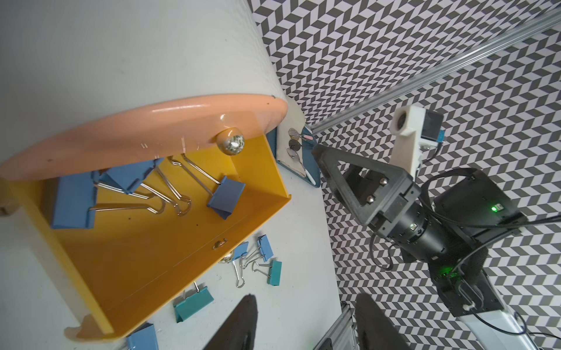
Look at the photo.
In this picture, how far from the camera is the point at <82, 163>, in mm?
109 mm
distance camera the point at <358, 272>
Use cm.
79.9 cm
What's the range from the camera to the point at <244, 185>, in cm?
29.0 cm
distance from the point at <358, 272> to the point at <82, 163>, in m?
0.858 m
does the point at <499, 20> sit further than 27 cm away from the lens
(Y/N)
Y
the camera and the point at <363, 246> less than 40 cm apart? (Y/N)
N
